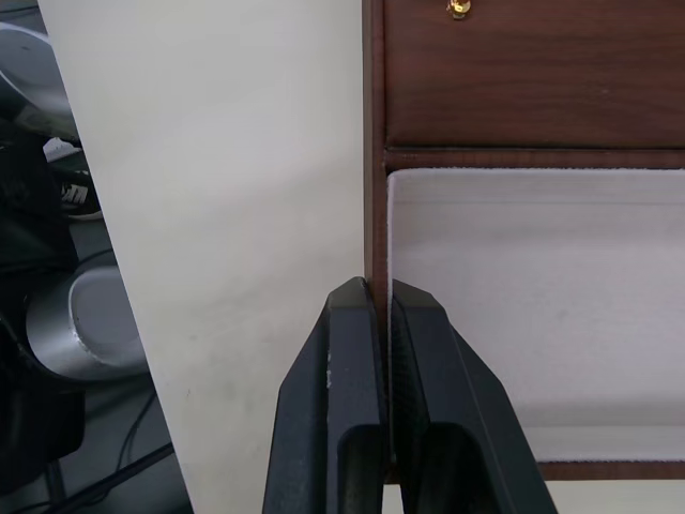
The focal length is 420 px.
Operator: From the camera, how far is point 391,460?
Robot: 7.1 centimetres
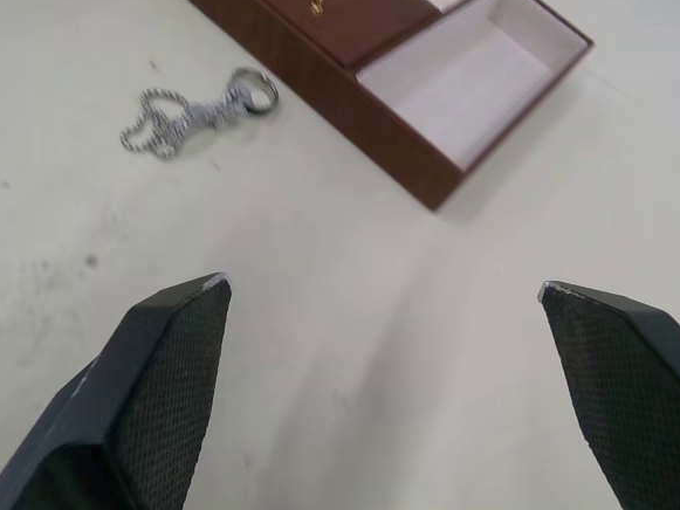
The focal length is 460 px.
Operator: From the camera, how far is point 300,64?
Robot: 19.6 centimetres
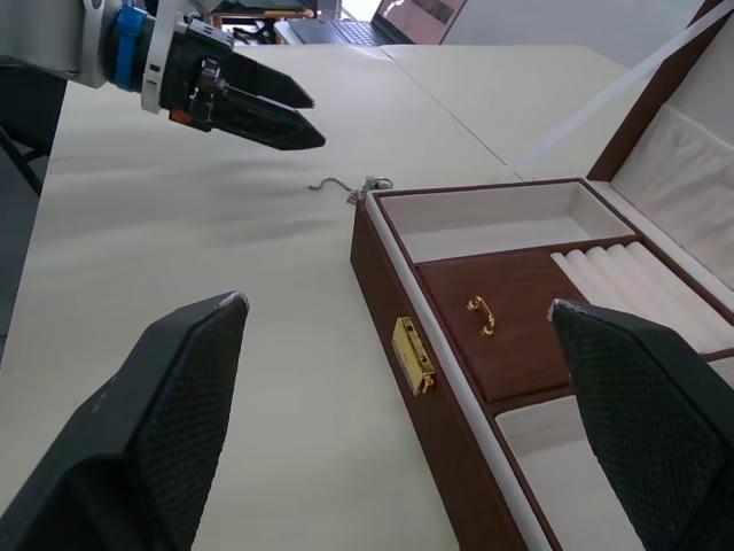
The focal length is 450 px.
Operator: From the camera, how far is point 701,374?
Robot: 6.6 centimetres
